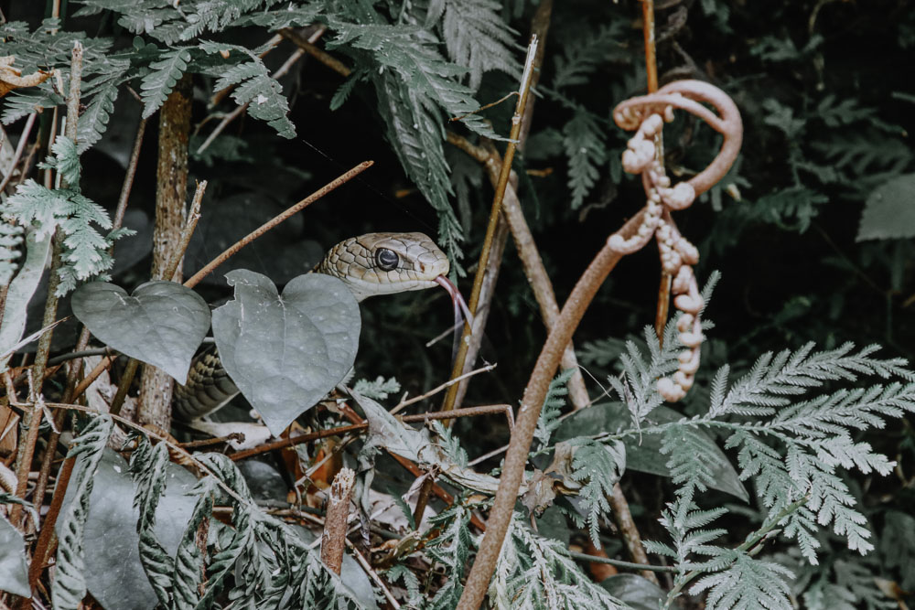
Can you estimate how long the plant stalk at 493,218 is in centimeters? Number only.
13.7
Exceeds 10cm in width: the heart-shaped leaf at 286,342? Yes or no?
no
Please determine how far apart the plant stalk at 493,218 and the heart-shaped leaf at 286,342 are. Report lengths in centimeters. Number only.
10.1
